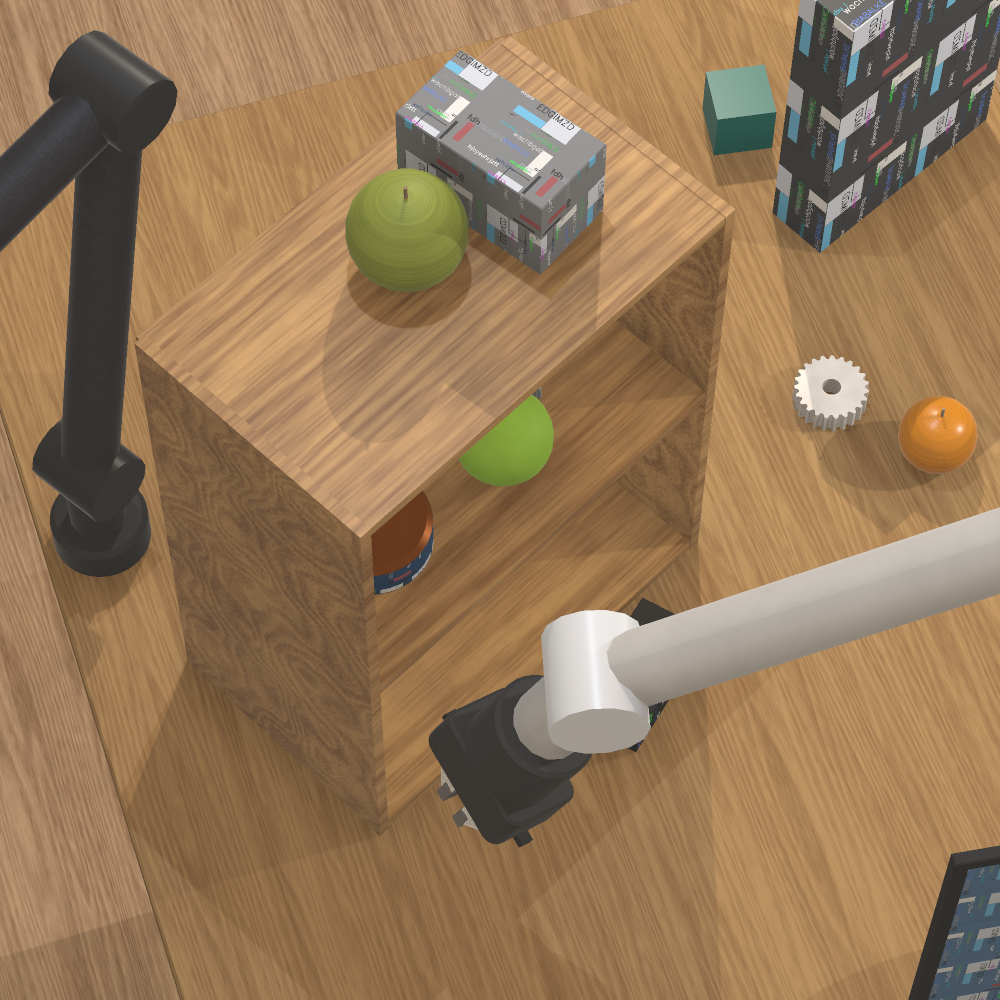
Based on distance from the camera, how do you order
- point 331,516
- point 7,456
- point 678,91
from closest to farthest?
point 331,516 < point 678,91 < point 7,456

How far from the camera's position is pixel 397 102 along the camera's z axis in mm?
2722

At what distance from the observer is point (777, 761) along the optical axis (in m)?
2.422

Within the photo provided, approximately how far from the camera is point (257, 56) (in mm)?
3712

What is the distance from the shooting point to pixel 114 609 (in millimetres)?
2483

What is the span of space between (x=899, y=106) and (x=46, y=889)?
1196 mm

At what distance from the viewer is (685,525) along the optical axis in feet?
8.169

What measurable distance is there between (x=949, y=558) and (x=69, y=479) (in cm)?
72.9

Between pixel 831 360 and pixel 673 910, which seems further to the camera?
pixel 831 360

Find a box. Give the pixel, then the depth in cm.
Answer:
(504, 159), 207.0 cm

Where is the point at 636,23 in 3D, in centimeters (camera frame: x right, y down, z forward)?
(11.4, -39.7, 276.4)

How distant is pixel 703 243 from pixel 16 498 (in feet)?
4.729

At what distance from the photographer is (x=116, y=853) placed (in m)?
3.222

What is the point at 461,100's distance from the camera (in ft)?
6.866

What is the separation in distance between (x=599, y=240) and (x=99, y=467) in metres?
0.465

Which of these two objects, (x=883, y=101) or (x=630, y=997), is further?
(x=883, y=101)

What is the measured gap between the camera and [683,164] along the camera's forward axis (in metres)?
2.692

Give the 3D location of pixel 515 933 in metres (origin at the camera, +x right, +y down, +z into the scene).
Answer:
(0.011, 0.308, 2.353)
